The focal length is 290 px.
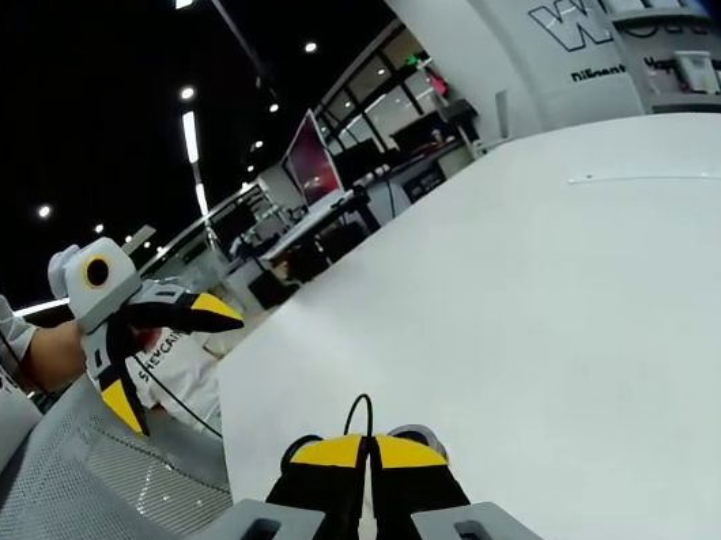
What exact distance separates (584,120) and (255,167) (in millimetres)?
4578

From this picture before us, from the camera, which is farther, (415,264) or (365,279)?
(365,279)

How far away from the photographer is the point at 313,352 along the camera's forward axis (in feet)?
1.094

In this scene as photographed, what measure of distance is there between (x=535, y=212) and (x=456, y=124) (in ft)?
7.258

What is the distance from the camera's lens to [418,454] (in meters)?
0.078

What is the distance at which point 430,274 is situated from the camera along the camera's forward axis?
34.8 cm

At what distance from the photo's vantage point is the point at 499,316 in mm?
212

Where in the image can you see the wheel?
(418, 435)

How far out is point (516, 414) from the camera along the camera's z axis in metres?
0.132

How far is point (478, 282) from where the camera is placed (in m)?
0.272

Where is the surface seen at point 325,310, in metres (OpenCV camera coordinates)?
(-0.053, 0.062, 0.431)

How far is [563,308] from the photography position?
175mm

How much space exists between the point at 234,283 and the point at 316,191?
9.946ft

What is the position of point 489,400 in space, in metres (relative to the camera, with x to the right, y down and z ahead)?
(0.080, 0.080, 0.152)

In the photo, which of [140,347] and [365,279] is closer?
[140,347]

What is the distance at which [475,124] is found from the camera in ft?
6.794

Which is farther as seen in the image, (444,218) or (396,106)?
(396,106)

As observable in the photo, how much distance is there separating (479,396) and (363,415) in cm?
9.0
